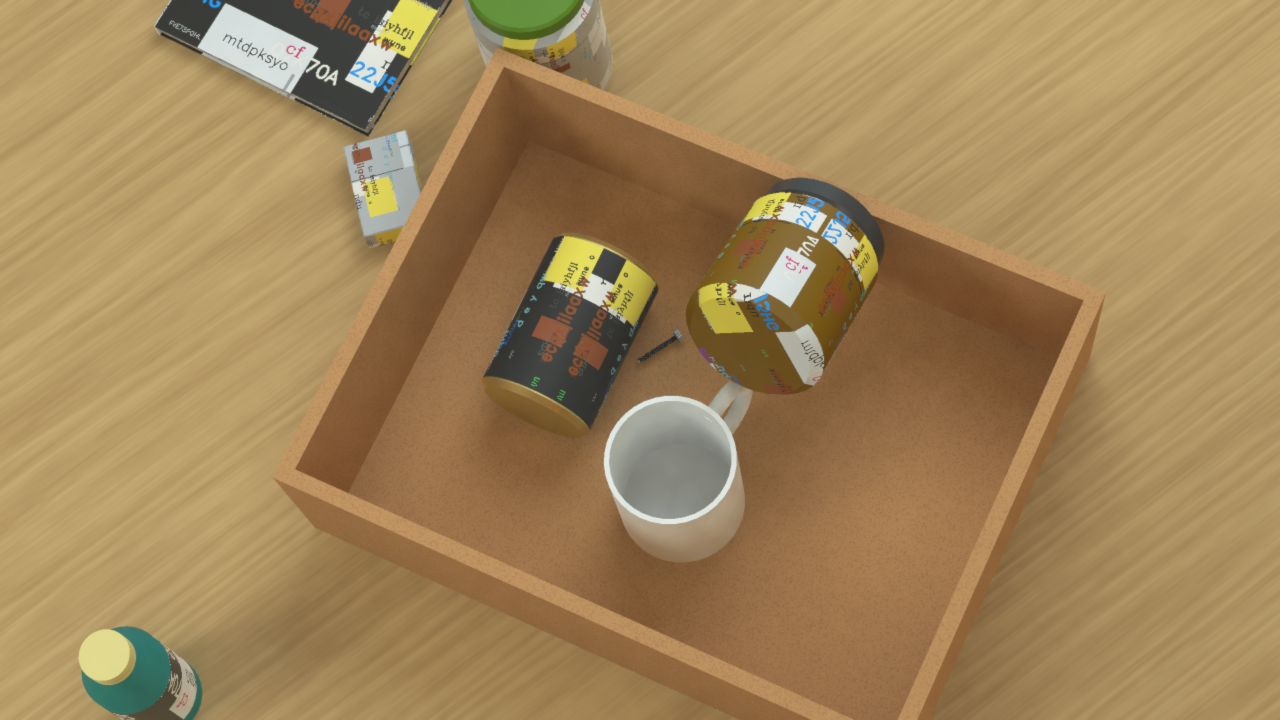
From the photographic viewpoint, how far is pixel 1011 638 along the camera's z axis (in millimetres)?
1572

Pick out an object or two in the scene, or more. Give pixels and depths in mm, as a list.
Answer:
- can [570,334]: 1577 mm
- bottle [138,676]: 1504 mm

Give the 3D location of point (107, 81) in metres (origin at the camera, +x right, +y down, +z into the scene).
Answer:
(-0.359, -0.188, 1.743)

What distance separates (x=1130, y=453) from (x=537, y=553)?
1.224ft

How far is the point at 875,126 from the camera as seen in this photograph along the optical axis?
1.683m

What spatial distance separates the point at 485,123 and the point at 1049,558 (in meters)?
0.438

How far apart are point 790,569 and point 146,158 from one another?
0.513 m

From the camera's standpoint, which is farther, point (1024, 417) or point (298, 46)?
point (298, 46)

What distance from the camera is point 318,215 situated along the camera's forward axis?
1.699 m

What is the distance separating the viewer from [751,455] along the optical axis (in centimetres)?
161.9

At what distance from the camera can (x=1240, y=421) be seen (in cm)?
160.1

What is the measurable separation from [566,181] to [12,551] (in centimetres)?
42.7

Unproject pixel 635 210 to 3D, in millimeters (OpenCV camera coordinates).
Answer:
(-3, -97, 1677)

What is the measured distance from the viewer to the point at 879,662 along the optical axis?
1.572 meters

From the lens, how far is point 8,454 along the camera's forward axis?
5.468 ft

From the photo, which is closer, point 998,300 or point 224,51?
point 998,300

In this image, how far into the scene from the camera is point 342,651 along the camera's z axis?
160.7 cm
